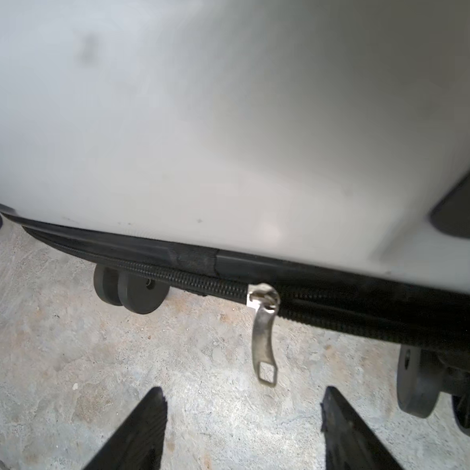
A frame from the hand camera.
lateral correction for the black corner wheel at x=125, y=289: Left: 9.3cm
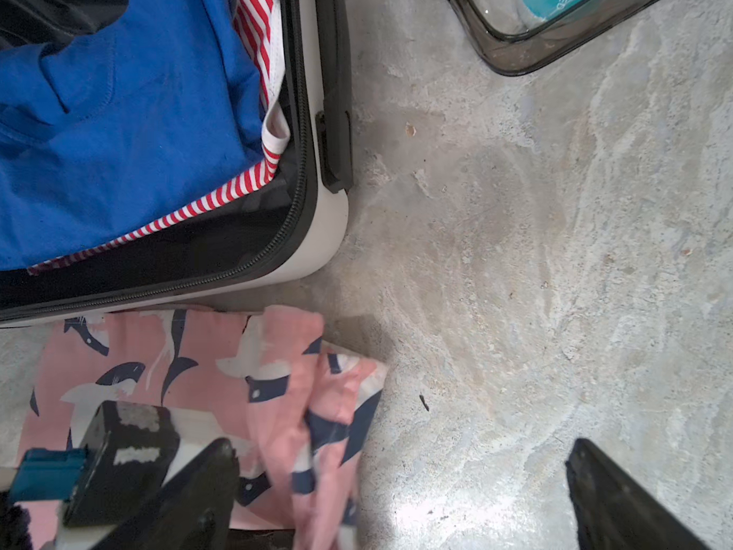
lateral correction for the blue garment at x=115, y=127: Left: 21.1cm
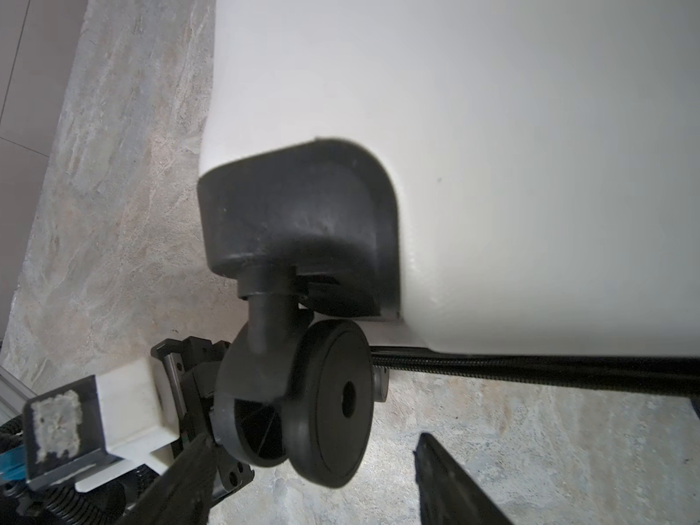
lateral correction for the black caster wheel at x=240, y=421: Left: 2.1cm
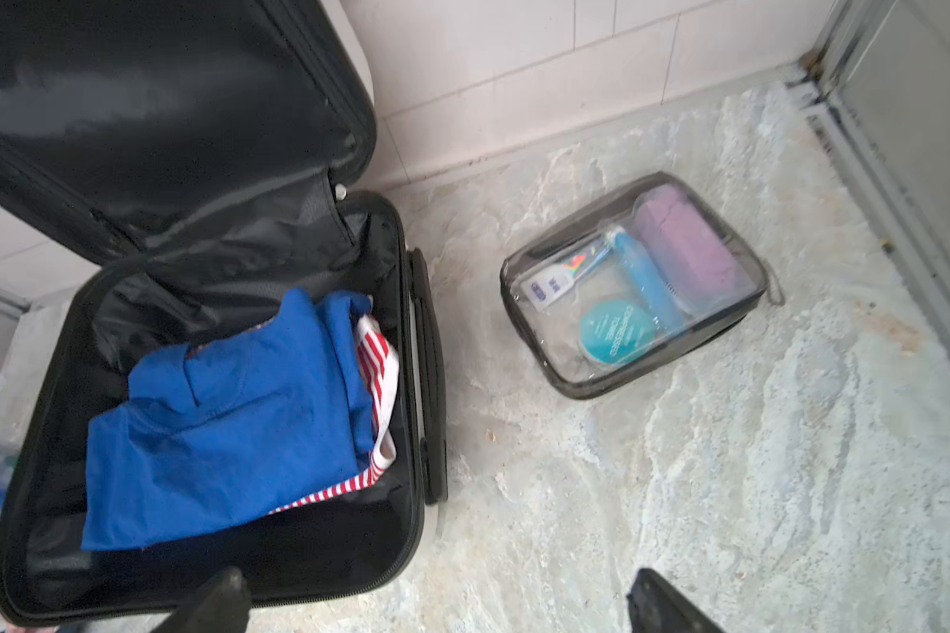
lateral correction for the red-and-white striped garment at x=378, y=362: Left: 3.9cm
